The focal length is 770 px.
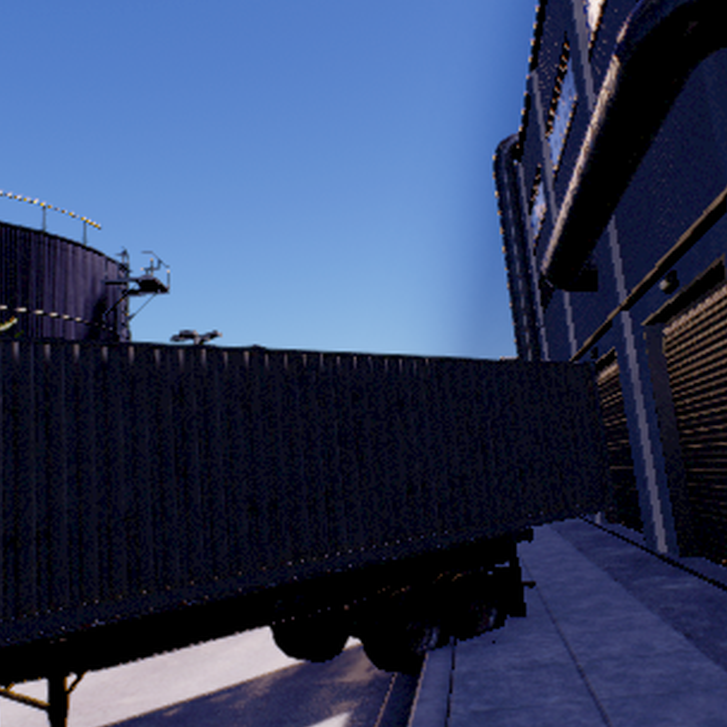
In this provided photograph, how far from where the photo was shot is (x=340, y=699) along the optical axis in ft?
27.8

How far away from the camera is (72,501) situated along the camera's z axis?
22.2ft

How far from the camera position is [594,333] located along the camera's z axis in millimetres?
18801

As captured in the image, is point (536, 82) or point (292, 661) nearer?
point (292, 661)

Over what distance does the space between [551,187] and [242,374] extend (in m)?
19.0

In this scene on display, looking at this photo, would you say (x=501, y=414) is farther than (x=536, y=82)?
No

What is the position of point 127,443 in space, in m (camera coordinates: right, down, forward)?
(-2.08, 0.70, 7.15)

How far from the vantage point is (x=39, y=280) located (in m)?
28.6

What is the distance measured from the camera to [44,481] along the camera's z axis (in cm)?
664

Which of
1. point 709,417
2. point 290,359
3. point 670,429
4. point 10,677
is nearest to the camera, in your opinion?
point 10,677

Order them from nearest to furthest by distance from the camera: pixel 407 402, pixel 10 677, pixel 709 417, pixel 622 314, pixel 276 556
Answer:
pixel 10 677, pixel 276 556, pixel 407 402, pixel 709 417, pixel 622 314

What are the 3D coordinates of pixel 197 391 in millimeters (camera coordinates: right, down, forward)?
(-1583, 247, 7689)

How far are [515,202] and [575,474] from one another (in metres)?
22.1

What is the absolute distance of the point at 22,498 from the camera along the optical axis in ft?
21.4

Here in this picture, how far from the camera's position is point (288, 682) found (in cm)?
949

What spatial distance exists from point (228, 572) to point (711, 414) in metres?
8.49

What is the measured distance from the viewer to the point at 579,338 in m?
22.8

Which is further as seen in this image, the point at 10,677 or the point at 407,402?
the point at 407,402

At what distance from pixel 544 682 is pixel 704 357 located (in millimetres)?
7121

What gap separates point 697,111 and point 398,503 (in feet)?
22.1

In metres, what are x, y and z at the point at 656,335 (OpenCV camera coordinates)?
(5.84, -0.57, 14.64)

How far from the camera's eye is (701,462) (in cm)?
1309

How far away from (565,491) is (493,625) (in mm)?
2677
